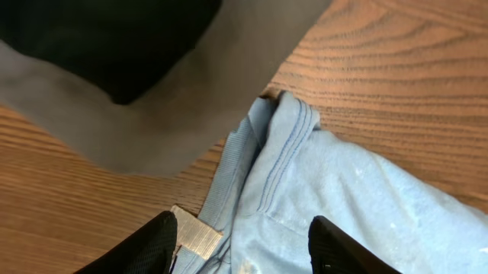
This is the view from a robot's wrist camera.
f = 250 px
Question: Measured from the gripper fingertips, where does the paper tag sit? Use cm and the camera axes x right, y down, z forward, and give x, y, z.
Answer: (-3.9, 4.9, 11.1)

